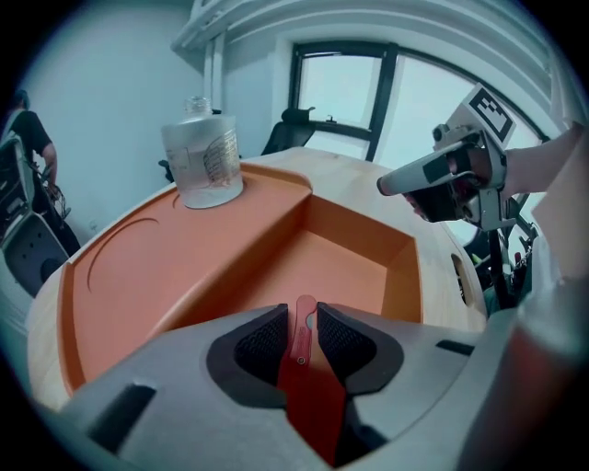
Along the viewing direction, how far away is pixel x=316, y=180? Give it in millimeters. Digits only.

364

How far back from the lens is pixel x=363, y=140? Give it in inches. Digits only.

42.1

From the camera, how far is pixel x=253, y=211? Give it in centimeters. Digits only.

11.1

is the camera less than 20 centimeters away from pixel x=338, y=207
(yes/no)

Yes

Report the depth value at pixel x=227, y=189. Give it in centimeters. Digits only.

11.1

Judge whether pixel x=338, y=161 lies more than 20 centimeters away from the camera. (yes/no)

Yes

